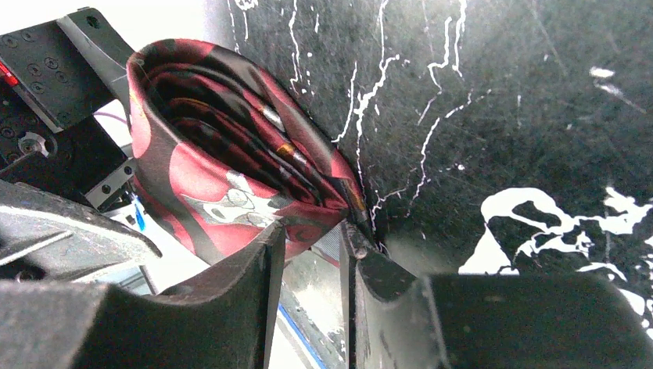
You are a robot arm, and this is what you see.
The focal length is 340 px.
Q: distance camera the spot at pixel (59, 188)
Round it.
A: 7 inches
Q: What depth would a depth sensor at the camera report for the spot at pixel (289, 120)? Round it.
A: 6 inches
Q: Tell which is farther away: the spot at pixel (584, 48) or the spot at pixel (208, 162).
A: The spot at pixel (208, 162)
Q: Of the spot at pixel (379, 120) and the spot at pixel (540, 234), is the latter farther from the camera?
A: Nope
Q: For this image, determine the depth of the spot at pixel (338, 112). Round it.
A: 5 inches
